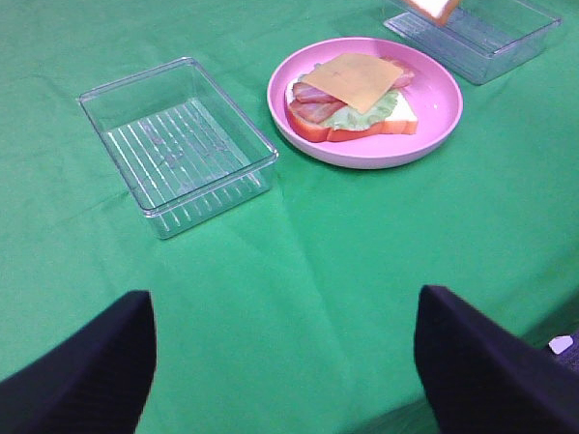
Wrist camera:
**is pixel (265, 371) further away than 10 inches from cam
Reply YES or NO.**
YES

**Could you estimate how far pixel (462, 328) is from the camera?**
Roughly 3.8 inches.

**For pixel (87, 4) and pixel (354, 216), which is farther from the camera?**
It would be pixel (87, 4).

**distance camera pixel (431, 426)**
About 15.7 inches from the camera.

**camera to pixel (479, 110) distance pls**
About 21.5 inches.

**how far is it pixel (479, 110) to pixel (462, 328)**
Looks like 20.0 inches.

